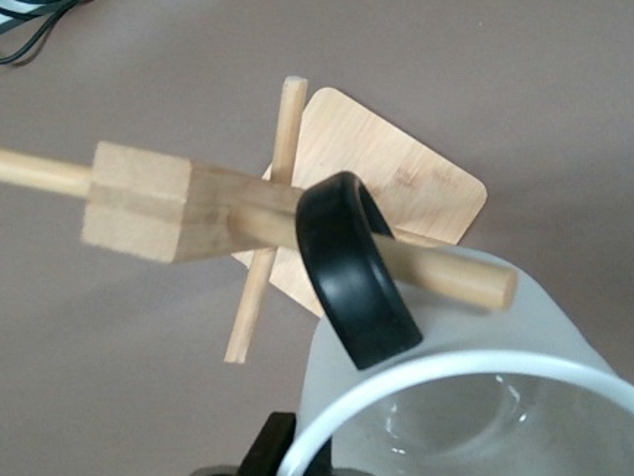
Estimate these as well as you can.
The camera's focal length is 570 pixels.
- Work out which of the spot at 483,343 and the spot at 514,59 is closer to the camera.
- the spot at 483,343
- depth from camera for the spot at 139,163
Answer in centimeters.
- 13.4 centimeters
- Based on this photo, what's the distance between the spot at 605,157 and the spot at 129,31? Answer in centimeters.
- 41.0 centimeters
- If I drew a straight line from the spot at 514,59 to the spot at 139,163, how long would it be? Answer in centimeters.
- 38.0 centimeters
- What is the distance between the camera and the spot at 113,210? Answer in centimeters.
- 13.5 centimeters
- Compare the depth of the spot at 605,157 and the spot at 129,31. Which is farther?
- the spot at 129,31
